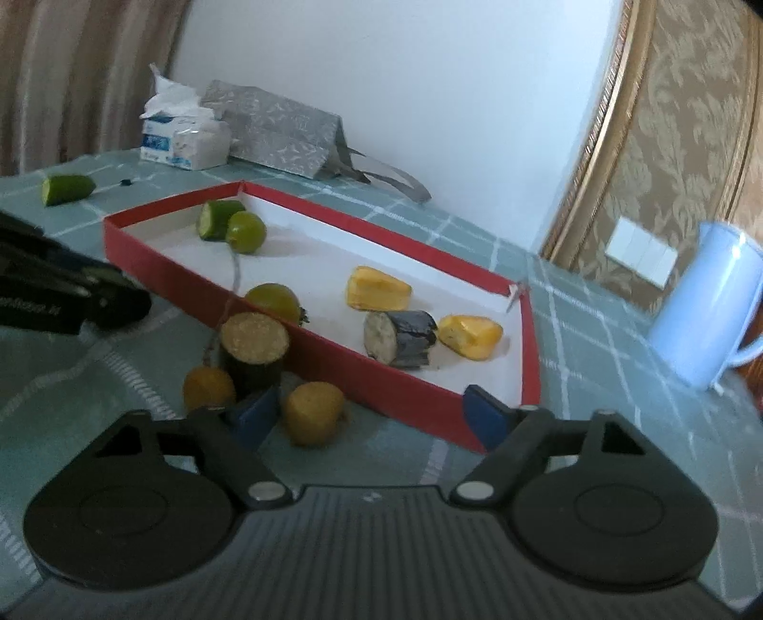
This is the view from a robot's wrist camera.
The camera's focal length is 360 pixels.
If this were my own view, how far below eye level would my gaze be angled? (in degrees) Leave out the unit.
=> 30
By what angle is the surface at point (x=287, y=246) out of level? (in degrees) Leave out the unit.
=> 1
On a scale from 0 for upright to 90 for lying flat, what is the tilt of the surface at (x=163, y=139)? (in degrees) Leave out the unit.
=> 4
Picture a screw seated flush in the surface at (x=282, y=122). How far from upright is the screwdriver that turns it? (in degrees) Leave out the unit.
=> 84
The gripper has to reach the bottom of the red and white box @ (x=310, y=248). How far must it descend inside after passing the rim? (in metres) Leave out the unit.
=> 0.032
